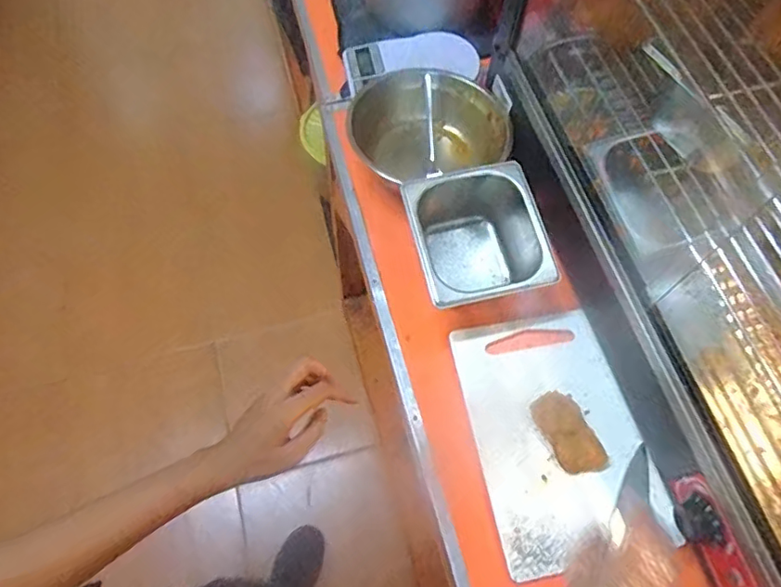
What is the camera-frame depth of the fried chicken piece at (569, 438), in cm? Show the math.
Opposite edges: (546, 392), (594, 472)
Physical size parallel to the image plane ~ 11.2 cm
Size in pixels = sqrt((594 - 546)**2 + (472 - 392)**2) = 93 px
Focal length ~ 550 px
Depth = focal length * physical size / size in pixels = 550 * 11.2 / 93 = 66.2 cm
